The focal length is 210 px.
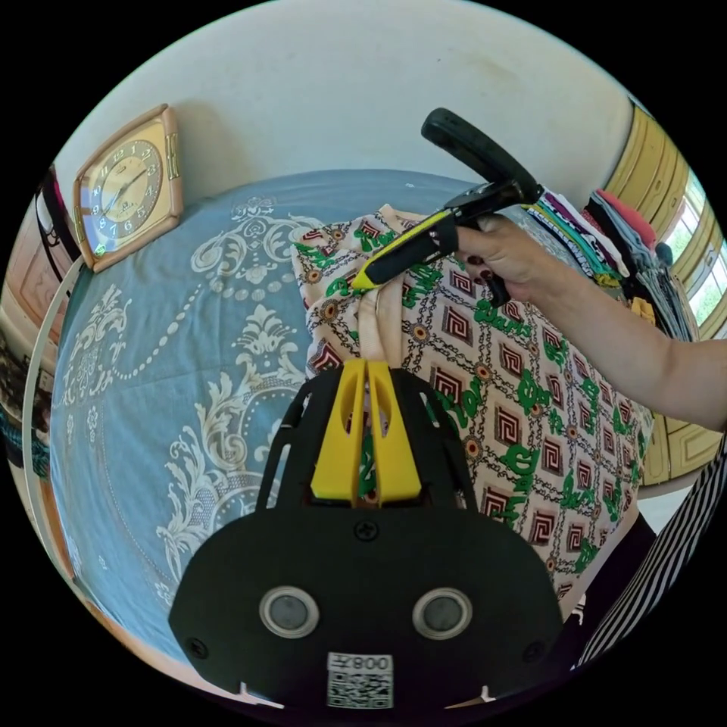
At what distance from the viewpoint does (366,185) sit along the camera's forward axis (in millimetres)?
481

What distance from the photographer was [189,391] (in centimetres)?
22.8

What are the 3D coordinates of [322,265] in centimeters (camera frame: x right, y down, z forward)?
(-7.1, -17.1, 32.2)

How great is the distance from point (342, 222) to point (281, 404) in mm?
389

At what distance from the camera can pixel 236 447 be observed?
20.9cm

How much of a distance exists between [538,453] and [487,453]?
0.097 m

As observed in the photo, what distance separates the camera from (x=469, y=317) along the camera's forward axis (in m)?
0.312

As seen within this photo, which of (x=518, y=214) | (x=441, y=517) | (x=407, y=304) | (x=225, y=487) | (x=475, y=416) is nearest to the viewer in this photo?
(x=441, y=517)

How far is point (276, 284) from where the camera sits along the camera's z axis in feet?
1.015

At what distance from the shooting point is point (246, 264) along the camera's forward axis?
0.324 meters

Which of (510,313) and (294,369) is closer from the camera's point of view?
(294,369)

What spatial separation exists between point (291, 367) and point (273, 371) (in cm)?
2.3

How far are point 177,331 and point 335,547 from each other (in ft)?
1.261

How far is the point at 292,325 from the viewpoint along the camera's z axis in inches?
11.07

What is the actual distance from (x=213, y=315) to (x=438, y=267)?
15.65 inches

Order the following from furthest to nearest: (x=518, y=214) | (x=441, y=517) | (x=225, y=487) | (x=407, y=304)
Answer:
(x=518, y=214), (x=407, y=304), (x=225, y=487), (x=441, y=517)

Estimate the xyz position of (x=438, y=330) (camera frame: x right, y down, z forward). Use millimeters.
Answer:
(106, -57, 295)

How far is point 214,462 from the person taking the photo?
0.198 meters

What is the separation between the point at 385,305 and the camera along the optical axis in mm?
285

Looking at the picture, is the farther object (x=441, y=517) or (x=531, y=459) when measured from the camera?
(x=531, y=459)

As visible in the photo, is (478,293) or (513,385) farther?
(478,293)

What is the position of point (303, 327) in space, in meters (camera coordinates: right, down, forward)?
(-0.085, -0.058, 0.281)

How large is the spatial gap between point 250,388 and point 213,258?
0.308 meters
